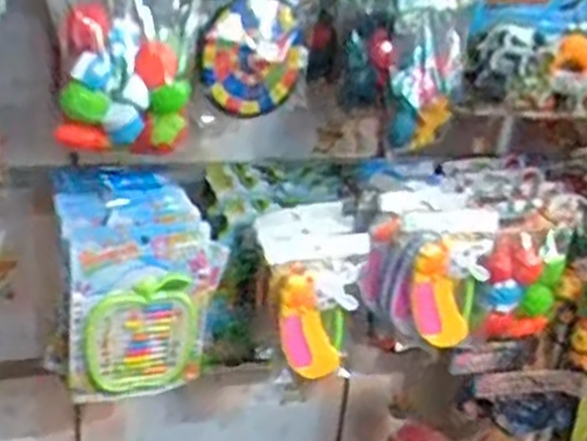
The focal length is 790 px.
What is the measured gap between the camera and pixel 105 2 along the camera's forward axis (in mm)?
1013

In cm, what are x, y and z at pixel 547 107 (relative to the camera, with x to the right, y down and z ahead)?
(42.7, -18.7, 140.6)

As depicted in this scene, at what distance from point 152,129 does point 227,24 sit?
0.581ft

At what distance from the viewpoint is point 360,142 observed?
1567mm

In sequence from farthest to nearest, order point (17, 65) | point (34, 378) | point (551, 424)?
point (551, 424)
point (34, 378)
point (17, 65)

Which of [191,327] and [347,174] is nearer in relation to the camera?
[191,327]

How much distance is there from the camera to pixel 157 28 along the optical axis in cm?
103.8

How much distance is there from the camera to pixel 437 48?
48.39 inches

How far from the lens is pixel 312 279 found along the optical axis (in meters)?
1.265

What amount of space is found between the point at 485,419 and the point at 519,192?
0.498 metres

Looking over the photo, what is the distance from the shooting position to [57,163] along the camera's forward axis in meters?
1.269

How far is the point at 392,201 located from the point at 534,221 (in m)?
0.272

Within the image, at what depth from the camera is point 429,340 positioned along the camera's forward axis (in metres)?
1.410

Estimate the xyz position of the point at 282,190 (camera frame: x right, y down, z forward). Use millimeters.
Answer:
(-21, -53, 1434)

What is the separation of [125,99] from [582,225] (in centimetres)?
98.1

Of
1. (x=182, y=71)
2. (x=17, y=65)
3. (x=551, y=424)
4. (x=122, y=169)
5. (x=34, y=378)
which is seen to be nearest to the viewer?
(x=182, y=71)

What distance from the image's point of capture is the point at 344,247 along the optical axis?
130.6 centimetres

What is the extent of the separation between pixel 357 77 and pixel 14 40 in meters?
0.550

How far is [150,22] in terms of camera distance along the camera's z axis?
102.0cm

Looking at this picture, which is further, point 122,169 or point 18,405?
point 18,405

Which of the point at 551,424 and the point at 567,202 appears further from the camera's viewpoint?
the point at 551,424

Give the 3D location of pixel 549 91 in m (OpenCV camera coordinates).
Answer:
(0.421, -0.211, 1.379)

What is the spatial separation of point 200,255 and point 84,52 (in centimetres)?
36.7
